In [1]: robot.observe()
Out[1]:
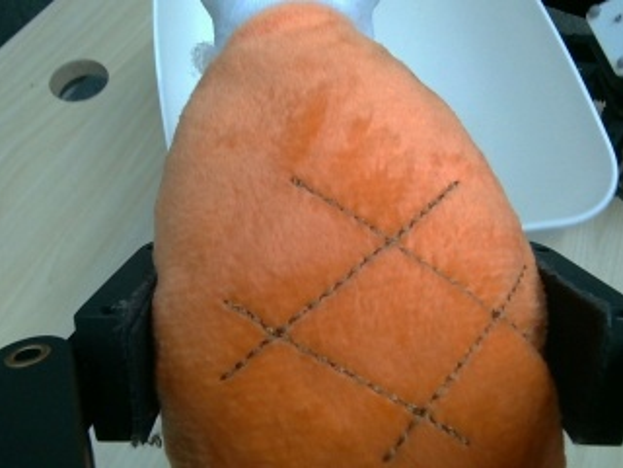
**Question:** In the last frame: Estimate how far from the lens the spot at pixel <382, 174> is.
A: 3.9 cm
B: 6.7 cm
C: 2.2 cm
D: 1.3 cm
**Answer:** B

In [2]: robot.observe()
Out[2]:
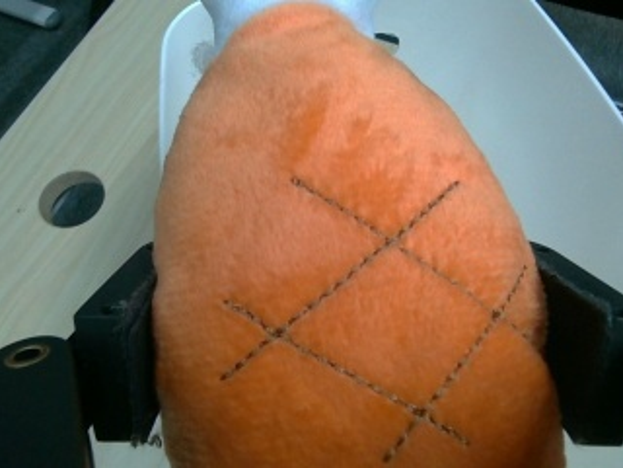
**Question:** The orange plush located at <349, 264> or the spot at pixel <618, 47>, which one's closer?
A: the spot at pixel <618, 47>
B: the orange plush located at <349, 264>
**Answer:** B

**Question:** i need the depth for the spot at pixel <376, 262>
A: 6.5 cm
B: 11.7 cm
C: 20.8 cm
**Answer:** A

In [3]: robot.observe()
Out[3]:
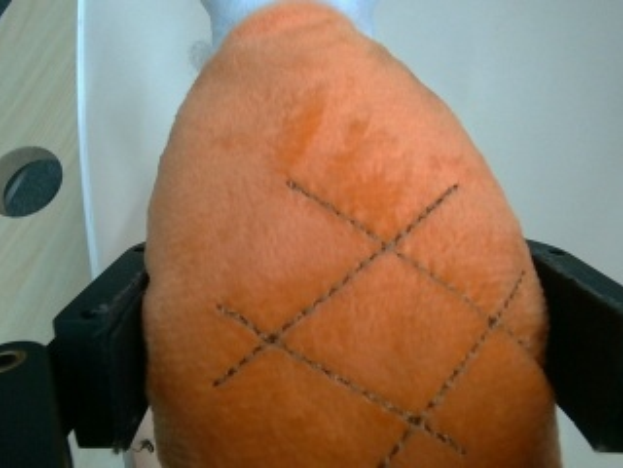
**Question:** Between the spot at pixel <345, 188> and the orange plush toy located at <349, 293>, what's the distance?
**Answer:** 1.6 cm

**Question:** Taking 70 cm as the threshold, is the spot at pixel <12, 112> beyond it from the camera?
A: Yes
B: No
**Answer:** B

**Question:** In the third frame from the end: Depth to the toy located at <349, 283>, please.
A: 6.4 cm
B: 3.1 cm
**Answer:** A

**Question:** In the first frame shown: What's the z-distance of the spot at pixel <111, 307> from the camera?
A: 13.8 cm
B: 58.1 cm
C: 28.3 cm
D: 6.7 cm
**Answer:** D

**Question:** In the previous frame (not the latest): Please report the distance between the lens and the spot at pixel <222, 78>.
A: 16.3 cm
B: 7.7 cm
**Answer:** B

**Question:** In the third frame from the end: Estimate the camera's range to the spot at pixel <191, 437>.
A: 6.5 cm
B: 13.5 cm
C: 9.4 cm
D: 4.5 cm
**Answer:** A

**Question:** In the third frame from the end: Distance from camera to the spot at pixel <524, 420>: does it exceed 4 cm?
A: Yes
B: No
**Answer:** A

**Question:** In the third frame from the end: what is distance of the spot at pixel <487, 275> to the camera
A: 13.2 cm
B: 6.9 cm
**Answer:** B

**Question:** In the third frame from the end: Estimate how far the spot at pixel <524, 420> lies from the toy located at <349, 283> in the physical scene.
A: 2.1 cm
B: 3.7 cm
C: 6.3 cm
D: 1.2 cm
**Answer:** B

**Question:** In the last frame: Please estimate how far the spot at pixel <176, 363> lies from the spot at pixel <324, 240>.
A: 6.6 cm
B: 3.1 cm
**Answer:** B

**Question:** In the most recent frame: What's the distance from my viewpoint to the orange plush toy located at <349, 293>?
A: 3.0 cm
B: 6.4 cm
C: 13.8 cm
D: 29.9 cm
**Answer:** B

